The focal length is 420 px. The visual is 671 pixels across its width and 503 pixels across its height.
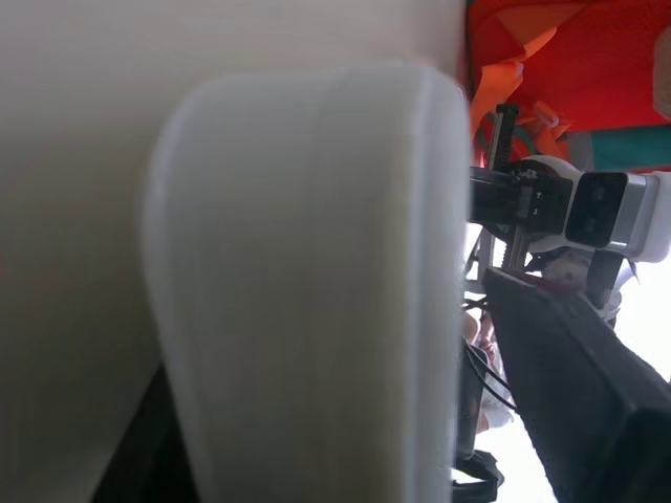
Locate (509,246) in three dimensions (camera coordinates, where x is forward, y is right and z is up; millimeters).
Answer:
(256, 108, 4)

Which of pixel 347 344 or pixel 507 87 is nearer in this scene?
pixel 347 344

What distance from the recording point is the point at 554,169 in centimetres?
27.9

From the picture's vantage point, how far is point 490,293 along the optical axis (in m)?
0.10

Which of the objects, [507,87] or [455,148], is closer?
[455,148]

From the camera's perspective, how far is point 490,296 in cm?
9.6

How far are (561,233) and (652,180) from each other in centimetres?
5.0

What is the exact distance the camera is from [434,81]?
6.3 centimetres

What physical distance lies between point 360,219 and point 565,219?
223 mm

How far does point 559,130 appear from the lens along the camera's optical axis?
0.36 metres

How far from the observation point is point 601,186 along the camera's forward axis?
21.8cm

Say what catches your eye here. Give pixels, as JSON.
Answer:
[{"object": "white box", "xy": [303, 263]}]

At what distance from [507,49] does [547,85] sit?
5.8cm

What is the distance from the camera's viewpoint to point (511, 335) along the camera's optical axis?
0.08m

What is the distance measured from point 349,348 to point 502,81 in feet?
1.06

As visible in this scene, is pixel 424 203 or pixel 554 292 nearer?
pixel 424 203

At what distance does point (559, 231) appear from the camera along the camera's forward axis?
237mm

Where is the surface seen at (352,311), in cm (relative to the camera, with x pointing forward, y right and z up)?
(5.5, 0.2, -0.8)
